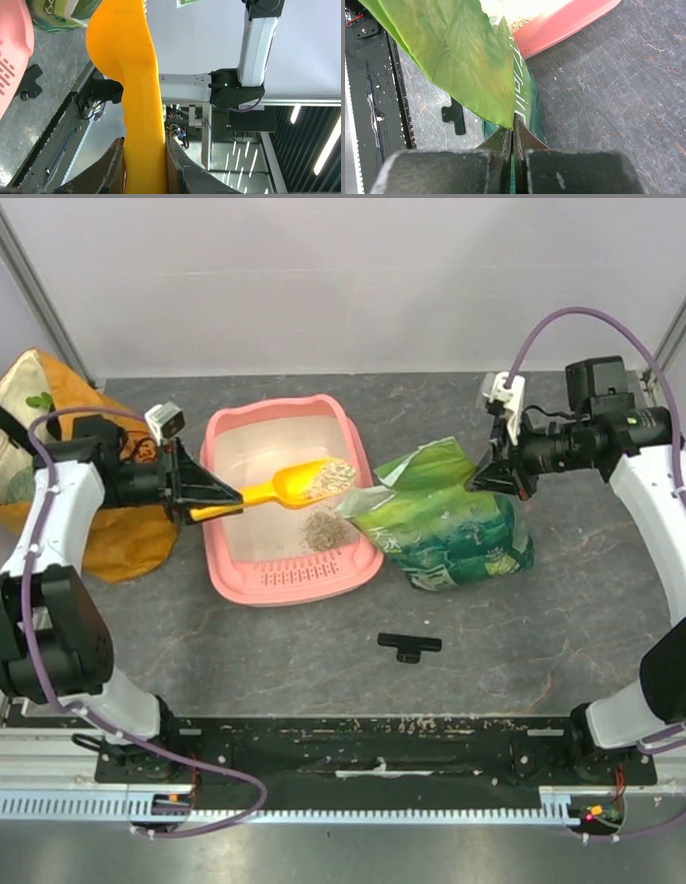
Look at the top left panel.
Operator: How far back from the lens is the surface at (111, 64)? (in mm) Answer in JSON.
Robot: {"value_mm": 157}
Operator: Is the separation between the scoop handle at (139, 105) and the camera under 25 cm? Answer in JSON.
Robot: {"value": true}
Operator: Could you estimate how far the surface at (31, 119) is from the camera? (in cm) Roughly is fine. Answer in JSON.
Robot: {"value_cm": 44}
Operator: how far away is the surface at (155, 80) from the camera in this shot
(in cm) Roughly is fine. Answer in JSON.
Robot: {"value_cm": 15}
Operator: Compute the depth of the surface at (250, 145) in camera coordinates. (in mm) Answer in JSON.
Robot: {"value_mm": 4823}
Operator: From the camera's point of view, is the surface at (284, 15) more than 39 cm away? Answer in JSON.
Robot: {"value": true}
